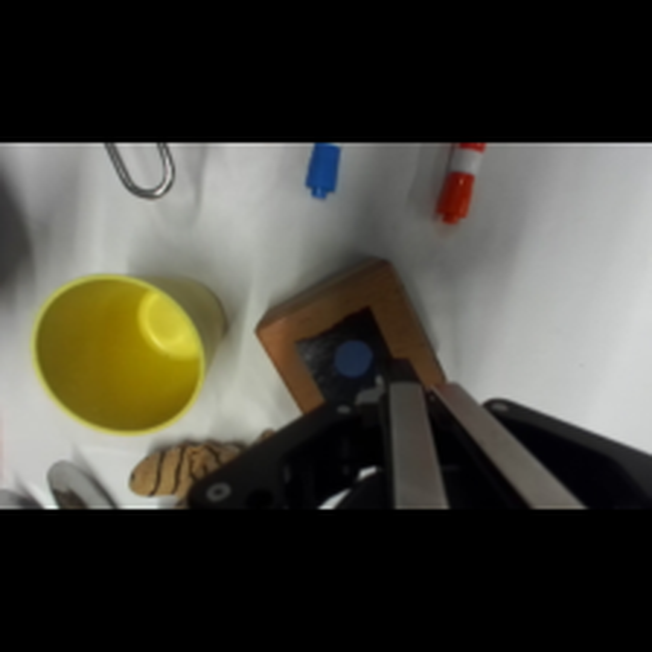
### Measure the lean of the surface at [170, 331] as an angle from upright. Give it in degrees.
90

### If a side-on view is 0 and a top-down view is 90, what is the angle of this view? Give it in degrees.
77

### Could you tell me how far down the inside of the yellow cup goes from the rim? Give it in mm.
77

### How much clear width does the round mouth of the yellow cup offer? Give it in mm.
76

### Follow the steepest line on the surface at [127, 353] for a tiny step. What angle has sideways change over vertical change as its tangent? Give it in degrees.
9

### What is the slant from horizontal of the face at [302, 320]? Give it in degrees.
2

